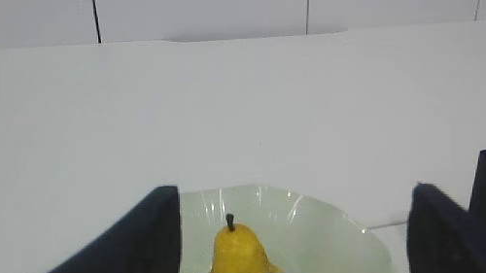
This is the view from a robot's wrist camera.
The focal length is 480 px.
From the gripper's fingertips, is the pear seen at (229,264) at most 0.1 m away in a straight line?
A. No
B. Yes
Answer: A.
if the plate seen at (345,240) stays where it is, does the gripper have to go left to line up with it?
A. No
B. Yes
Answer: A.
